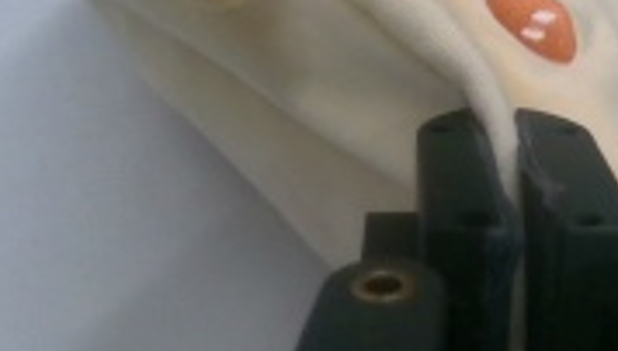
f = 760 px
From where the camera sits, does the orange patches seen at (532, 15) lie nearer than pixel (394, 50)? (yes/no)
No

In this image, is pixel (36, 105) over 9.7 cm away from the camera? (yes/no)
Yes

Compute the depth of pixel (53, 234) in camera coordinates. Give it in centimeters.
19.9 cm

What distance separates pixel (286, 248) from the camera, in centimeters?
19.8 cm

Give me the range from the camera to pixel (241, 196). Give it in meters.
0.206 m

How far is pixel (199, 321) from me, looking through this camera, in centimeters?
18.6 cm

